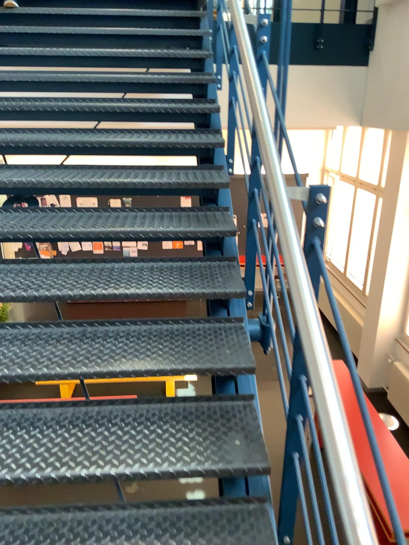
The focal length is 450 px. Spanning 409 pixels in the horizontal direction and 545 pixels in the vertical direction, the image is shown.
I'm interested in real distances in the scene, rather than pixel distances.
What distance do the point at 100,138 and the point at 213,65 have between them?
1.10 meters

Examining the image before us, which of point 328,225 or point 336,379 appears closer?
point 336,379

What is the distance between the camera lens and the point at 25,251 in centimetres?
203

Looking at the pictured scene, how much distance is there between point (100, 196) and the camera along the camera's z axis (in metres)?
2.23

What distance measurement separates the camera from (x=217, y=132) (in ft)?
8.84

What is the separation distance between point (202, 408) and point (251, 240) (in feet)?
2.29

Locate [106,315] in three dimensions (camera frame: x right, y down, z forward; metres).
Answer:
(-0.39, 0.19, 1.81)

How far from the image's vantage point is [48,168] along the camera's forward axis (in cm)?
229

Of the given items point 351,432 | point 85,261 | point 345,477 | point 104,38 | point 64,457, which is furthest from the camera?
point 104,38

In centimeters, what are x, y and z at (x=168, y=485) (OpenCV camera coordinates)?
(-11, 66, 136)

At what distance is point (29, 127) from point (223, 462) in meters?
2.16

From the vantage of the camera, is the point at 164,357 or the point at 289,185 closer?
the point at 289,185

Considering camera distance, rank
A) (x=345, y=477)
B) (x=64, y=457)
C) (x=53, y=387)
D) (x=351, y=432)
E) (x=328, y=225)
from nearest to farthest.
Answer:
(x=345, y=477) → (x=351, y=432) → (x=328, y=225) → (x=64, y=457) → (x=53, y=387)

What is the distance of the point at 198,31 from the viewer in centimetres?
346

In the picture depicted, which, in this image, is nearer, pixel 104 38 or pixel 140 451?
pixel 140 451

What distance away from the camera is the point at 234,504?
1410 millimetres

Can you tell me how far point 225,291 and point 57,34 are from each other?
270cm

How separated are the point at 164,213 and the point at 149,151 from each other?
0.55 meters

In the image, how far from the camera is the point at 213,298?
1.90m

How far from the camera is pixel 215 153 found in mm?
2568

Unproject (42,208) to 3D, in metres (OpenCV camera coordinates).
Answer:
(-0.77, -0.28, 2.17)

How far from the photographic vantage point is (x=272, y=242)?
1.62 m

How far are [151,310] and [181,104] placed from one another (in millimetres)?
1608
